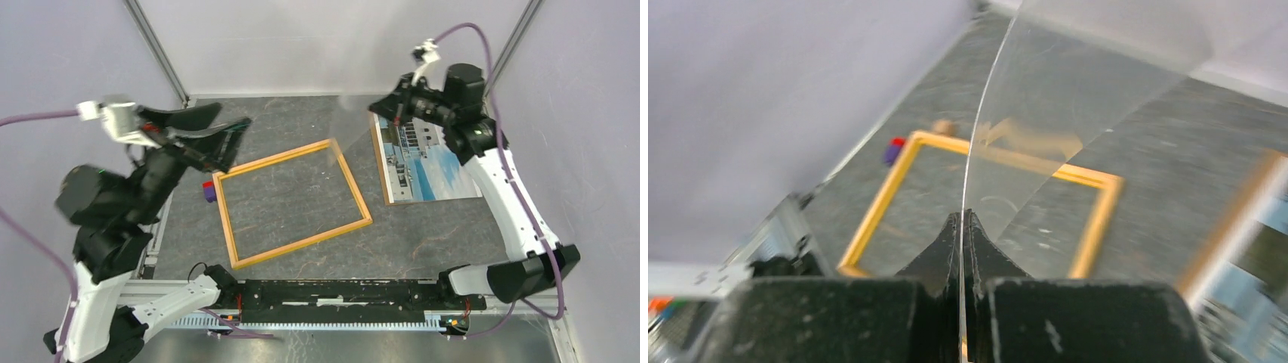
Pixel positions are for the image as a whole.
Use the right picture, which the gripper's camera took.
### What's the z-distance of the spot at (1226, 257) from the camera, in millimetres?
About 407 mm.

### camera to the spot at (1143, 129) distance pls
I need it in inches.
About 21 in.

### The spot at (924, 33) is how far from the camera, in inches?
About 33 in.

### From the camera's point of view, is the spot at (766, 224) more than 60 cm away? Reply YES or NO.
YES.

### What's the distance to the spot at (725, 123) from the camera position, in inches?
About 27 in.

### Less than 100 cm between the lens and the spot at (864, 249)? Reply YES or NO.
YES.

